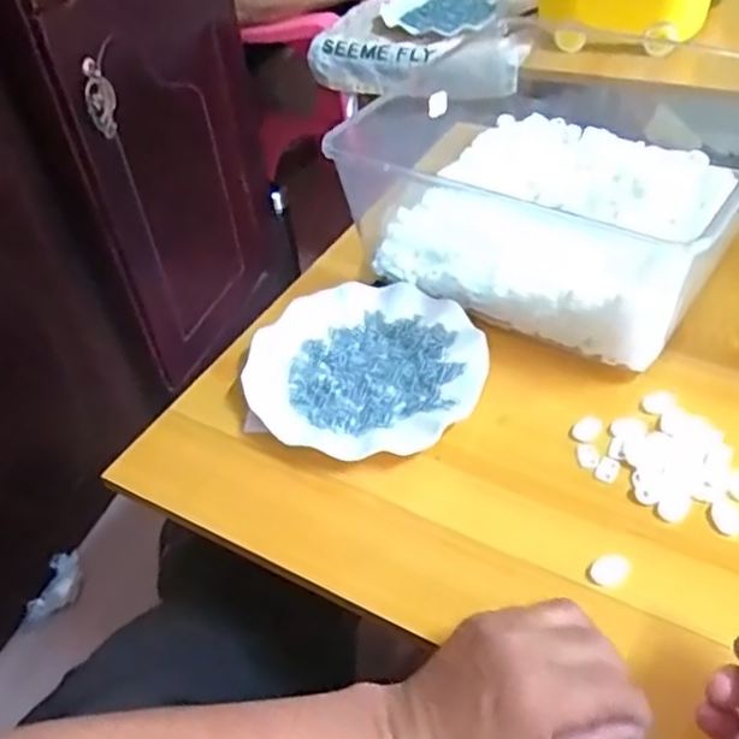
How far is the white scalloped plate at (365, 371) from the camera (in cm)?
59.3
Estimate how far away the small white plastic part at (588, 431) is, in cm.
54.1
